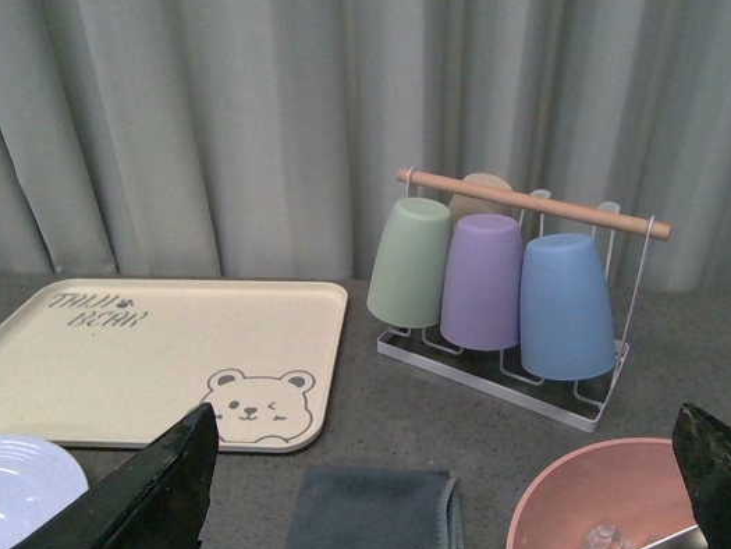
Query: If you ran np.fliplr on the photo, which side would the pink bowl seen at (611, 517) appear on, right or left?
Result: left
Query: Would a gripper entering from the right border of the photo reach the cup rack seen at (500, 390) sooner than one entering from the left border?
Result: yes
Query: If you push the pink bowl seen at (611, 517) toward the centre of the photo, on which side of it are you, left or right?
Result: right
